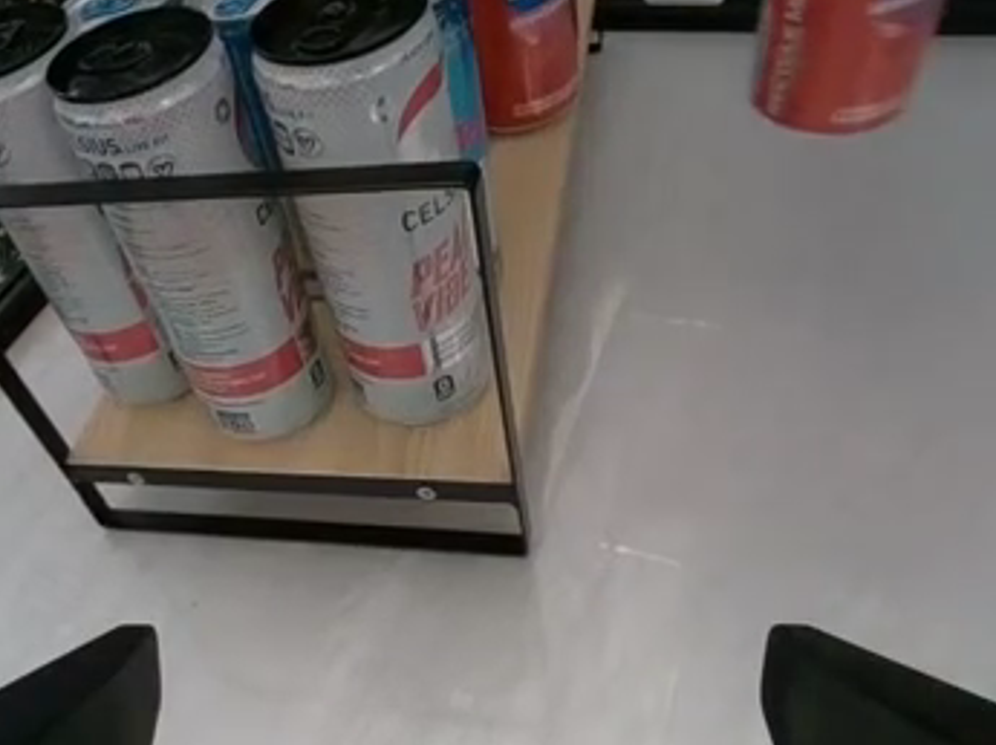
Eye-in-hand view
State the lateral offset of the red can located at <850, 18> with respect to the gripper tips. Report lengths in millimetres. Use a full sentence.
To line the gripper up with the red can located at <850, 18>, it needs to move 172 mm right.

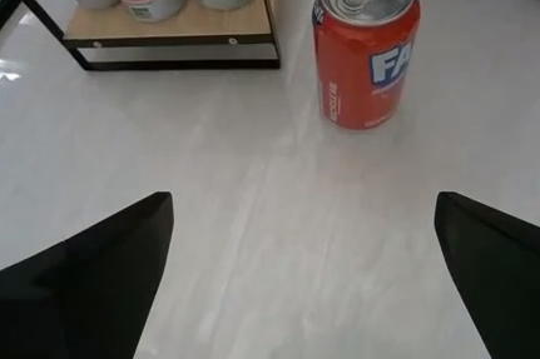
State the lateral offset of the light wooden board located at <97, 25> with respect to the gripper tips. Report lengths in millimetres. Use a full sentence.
To line the gripper up with the light wooden board located at <97, 25>, it needs to move 161 mm left.

